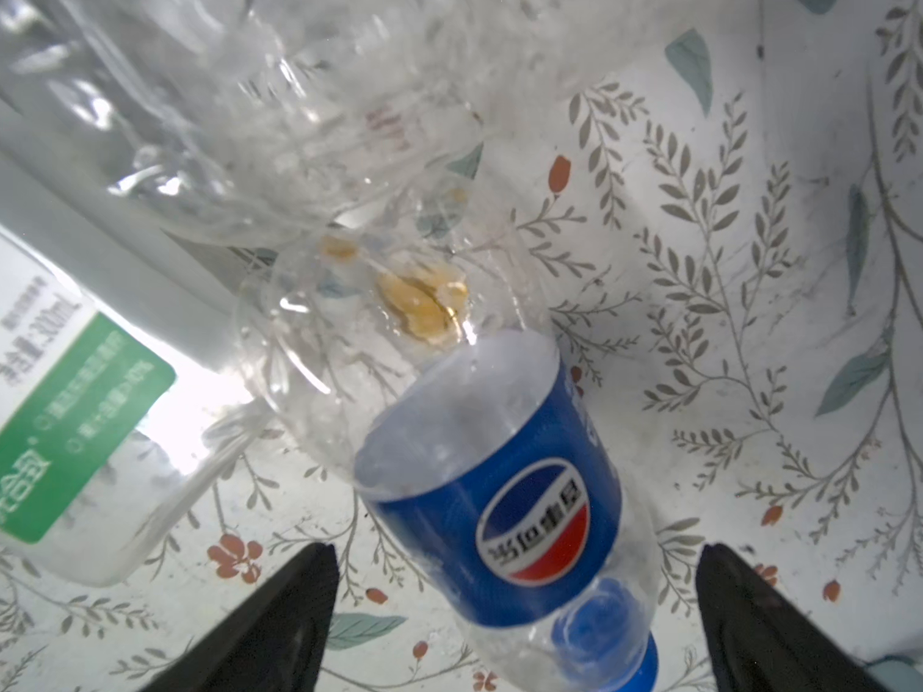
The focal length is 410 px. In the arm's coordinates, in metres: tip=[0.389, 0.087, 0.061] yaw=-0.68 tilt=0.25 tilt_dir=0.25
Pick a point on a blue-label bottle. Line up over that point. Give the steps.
Blue-label bottle: at (513, 482)
Where the gripper would land: (514, 567)
Offset right in the picture ≈ -0.002 m
Offset up in the picture ≈ 0.026 m
Picture right, in the arm's axes = (cos(yaw), sin(yaw)) = (cos(-0.68), sin(-0.68)) = (0.778, -0.629)
Picture up, in the arm's axes = (-sin(yaw), cos(yaw)) = (0.629, 0.778)
Move = offset right · picture right + offset up · picture up = -0.002 · (0.778, -0.629) + 0.026 · (0.629, 0.778) = (0.015, 0.021) m
Goal = tip + move = (0.389, 0.087) + (0.015, 0.021) = (0.404, 0.108) m
Length of the move = √(0.015² + 0.021²) = 0.026 m
Already lined up (within 0.02 m)? 0.026 ≥ 0.02, so no
